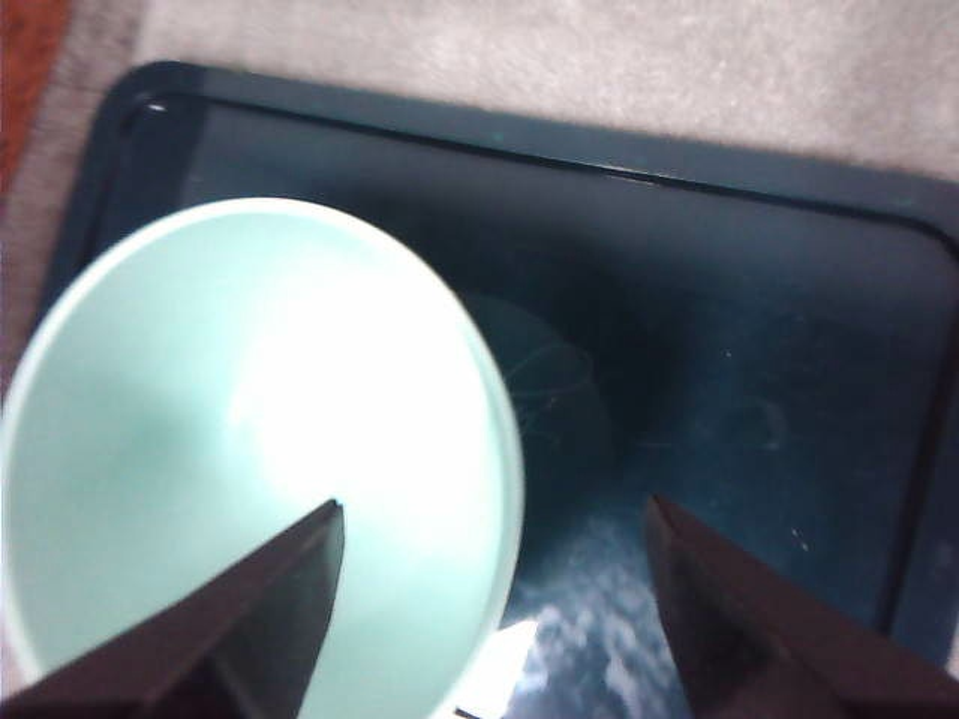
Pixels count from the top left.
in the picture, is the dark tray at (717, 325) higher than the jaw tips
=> yes
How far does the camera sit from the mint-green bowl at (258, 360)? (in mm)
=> 186 millimeters
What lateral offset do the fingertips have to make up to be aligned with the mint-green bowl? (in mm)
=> 65 millimeters to the left
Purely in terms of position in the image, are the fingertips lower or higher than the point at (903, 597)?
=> higher
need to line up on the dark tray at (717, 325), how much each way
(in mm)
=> 54 millimeters to the right / 20 millimeters up
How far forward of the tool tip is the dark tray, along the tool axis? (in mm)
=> 52 millimeters
